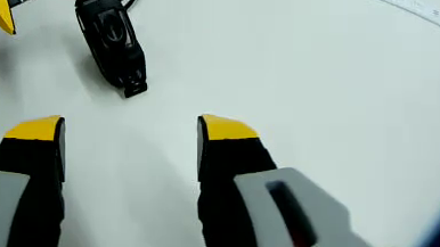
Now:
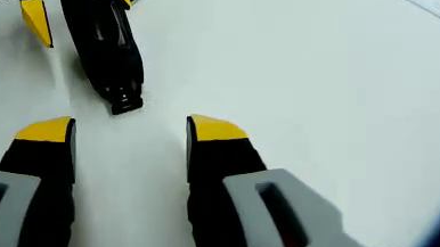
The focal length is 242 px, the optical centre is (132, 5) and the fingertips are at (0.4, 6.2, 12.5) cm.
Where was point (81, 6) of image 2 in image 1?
[95, 16]
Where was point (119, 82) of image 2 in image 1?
[129, 76]
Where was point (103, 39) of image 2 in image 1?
[116, 39]
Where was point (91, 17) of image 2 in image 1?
[106, 23]
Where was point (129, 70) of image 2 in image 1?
[136, 65]
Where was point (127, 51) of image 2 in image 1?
[130, 49]
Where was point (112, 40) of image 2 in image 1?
[121, 40]
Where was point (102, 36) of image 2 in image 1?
[116, 37]
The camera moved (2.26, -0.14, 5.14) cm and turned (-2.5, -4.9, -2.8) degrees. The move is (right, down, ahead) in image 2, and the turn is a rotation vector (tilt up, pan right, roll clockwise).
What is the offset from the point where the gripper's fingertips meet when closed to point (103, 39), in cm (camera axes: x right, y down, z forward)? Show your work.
Same point in image 1: (116, 39)
Lens distortion: small
Corrected for the turn = (116, 39) rotated by (2.5, 4.9, 2.8) degrees = (135, 28)
Shift in x = 135 - 103 = 32 px
Pixels from centre = 135 - 132 = 3 px
Depth = (focal length * move right - pixels from centre * move ahead) / shift = (242 * 2.26 - 3 * 5.14) / 32 = (546.92 - 15.42) / 32 = 531.5 / 32 = 16.6 cm
Right of the camera = (x - centre x) * depth / focal length = (103 - 132) * 16.6 / 242 = -2.0 cm
Down from the camera = (y - centre y) * depth / focal length = (39 - 5) * 16.6 / 242 = 2.3 cm
From the fingertips = (right, down, depth) - fingertips = (-2.0, 2.3, 16.6) - (0.4, 6.2, 12.5) = (-2.4, -3.9, 4.1) cm
If I closed now, would that point be between the fingertips? no
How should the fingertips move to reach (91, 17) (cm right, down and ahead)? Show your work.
Same point in image 1: (106, 23)
Lens distortion: small
Corrected for the turn = (106, 23) rotated by (2.5, 4.9, 2.8) degrees = (126, 12)
Shift in x = 126 - 91 = 35 px
Pixels from centre = 126 - 132 = -6 px
Depth = (focal length * move right - pixels from centre * move ahead) / shift = (242 * 2.26 - (-6) * 5.14) / 35 = (546.92 - (-30.84)) / 35 = 577.76 / 35 = 16.5 cm
Right of the camera = (x - centre x) * depth / focal length = (91 - 132) * 16.5 / 242 = -2.8 cm
Down from the camera = (y - centre y) * depth / focal length = (17 - 5) * 16.5 / 242 = 0.8 cm
From the fingertips = (right, down, depth) - fingertips = (-2.8, 0.8, 16.5) - (0.4, 6.2, 12.5) = (-3.2, -5.4, 4.0) cm
If I closed now, would that point be between the fingertips? no
